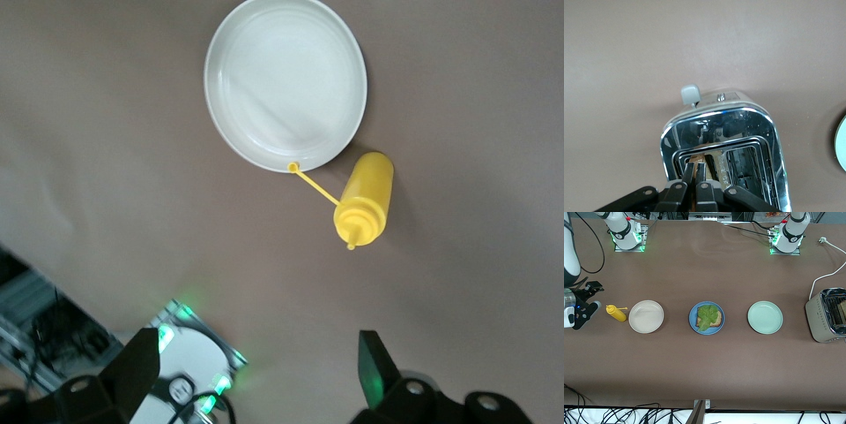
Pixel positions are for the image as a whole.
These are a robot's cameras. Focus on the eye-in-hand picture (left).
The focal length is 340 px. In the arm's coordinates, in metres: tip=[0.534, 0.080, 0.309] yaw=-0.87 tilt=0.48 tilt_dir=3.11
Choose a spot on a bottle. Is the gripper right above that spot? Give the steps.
Bottle: pixel (366, 199)
Where the gripper would land: (353, 154)
Error right in the picture ≈ 0.030 m
Error up in the picture ≈ 0.000 m
Picture right, in the arm's axes = (cos(yaw), sin(yaw)) = (cos(-0.87), sin(-0.87)) = (0.645, -0.764)
Picture up, in the arm's axes = (-sin(yaw), cos(yaw)) = (0.764, 0.645)
Move = error right * picture right + error up * picture up = 0.030 * (0.645, -0.764) + 0.000 * (0.764, 0.645) = (0.019, -0.023) m
New position = tip + move = (0.534, 0.080) + (0.019, -0.023) = (0.553, 0.057) m
Length of the move = sqrt(0.019^2 + (-0.023)^2) = 0.030 m
Lined up (within 0.02 m)? 0.030 >= 0.02, so no
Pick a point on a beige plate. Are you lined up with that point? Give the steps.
Beige plate: pixel (286, 84)
Where the gripper would land: (353, 154)
Error right in the picture ≈ -0.086 m
Error up in the picture ≈ 0.081 m
Picture right, in the arm's axes = (cos(yaw), sin(yaw)) = (cos(-0.87), sin(-0.87)) = (0.645, -0.764)
Picture up, in the arm's axes = (-sin(yaw), cos(yaw)) = (0.764, 0.645)
Move = error right * picture right + error up * picture up = -0.086 * (0.645, -0.764) + 0.081 * (0.764, 0.645) = (0.006, 0.118) m
New position = tip + move = (0.534, 0.080) + (0.006, 0.118) = (0.540, 0.198) m
Length of the move = sqrt(0.006^2 + 0.118^2) = 0.118 m
Lined up (within 0.02 m)? 0.118 >= 0.02, so no
